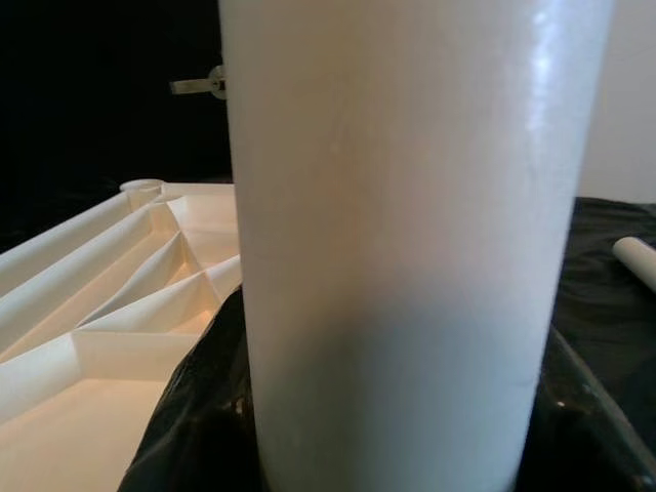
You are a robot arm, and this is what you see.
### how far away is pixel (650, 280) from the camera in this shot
31.4 centimetres

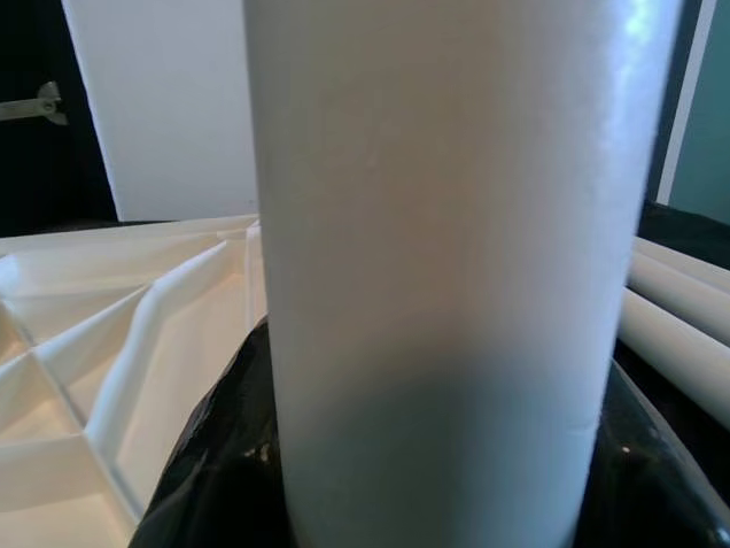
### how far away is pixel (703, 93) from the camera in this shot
73.8 centimetres

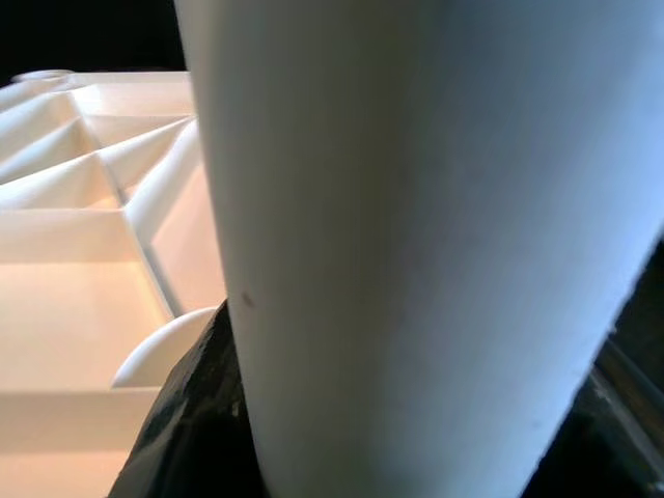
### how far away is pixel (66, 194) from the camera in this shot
23.0 centimetres

